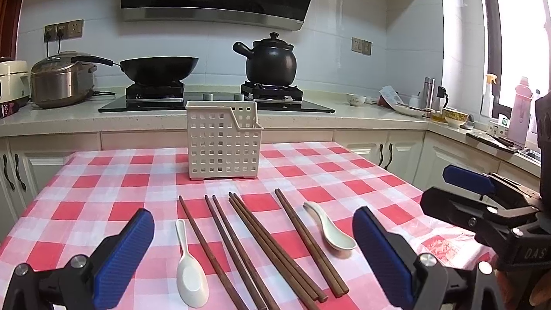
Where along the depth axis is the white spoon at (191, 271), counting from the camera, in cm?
21.9 centimeters.
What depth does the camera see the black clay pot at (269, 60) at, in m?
0.877 meters.
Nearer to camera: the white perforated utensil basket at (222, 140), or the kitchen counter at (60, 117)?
The white perforated utensil basket.
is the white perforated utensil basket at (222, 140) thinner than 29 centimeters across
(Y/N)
Y.
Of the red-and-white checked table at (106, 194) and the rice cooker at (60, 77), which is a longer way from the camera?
The rice cooker.
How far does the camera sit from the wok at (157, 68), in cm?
73.3 centimeters.
